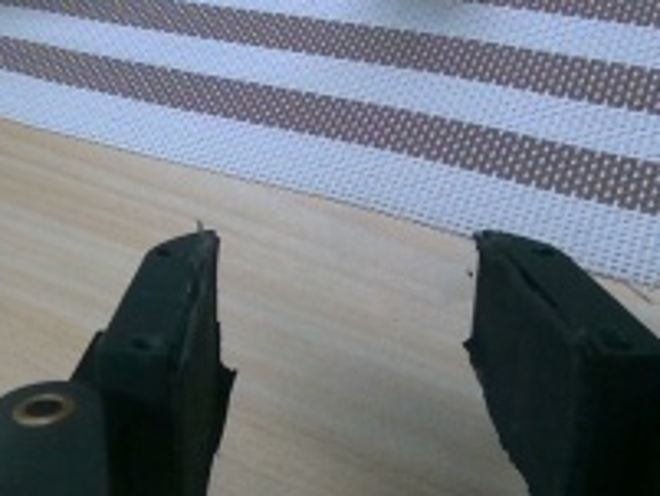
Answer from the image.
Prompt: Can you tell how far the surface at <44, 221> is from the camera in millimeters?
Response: 164 millimetres

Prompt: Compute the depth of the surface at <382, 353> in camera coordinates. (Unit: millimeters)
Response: 133 millimetres

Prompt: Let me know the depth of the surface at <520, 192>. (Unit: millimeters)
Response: 143 millimetres

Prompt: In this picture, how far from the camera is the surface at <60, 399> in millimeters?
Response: 69 millimetres

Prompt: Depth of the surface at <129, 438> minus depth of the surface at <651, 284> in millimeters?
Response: -57 millimetres

